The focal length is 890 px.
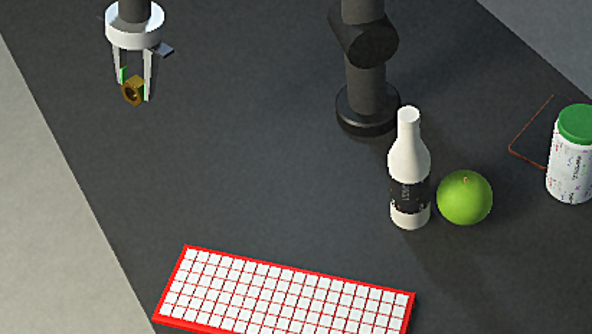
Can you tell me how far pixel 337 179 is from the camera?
1440 millimetres

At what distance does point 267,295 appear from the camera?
130.3cm

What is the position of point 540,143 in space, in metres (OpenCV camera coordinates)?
(0.393, -0.038, 1.431)

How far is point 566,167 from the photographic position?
4.262 feet

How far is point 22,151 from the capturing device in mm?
2617

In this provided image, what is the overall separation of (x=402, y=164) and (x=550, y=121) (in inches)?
13.52

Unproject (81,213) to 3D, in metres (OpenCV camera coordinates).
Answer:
(-0.583, 0.126, 2.453)

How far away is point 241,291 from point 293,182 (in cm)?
21.8

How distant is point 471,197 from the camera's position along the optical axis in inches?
51.35

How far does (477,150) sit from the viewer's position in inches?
56.93

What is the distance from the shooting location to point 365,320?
1.26 metres

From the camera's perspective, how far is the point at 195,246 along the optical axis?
4.500 ft

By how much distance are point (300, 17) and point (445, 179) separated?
511 mm

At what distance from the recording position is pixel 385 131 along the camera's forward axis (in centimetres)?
147.8

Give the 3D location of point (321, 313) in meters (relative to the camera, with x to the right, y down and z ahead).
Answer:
(0.037, 0.205, 1.279)
